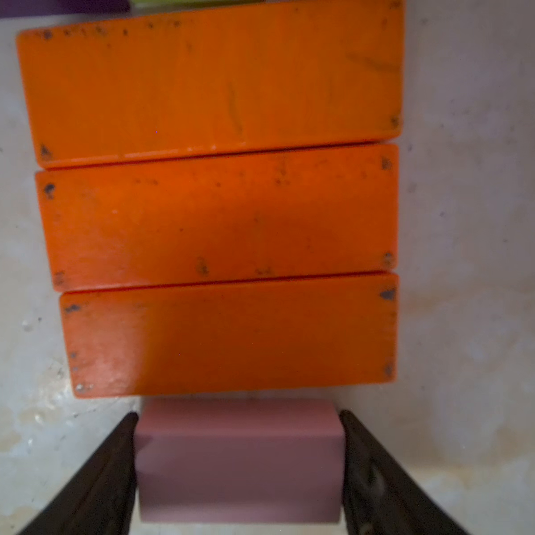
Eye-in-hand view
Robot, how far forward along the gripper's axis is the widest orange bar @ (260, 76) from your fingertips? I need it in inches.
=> Roughly 0.7 in.
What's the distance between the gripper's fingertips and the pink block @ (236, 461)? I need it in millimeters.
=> That's about 12 mm.
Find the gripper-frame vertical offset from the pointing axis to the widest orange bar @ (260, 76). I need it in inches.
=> It's 3.7 in up in the gripper's frame.
